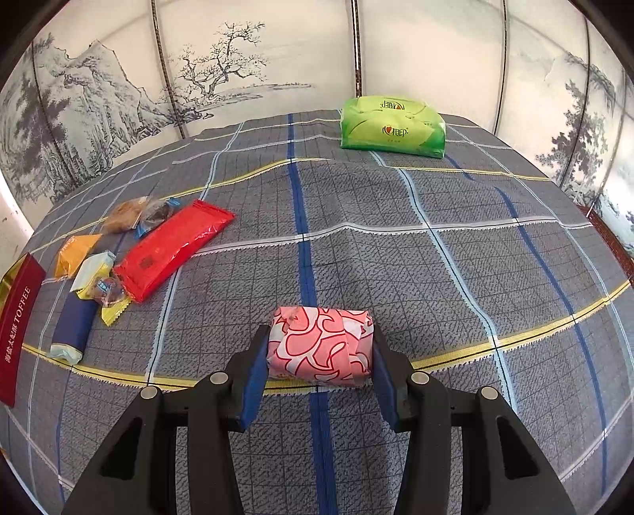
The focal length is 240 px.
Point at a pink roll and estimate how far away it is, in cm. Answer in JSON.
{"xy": [313, 344], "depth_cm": 10.2}
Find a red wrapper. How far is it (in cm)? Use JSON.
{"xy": [155, 258], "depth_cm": 16.5}
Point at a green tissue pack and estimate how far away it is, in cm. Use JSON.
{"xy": [375, 122], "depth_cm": 25.0}
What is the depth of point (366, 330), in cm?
10.7
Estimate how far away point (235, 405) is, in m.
0.068
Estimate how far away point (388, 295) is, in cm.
14.3
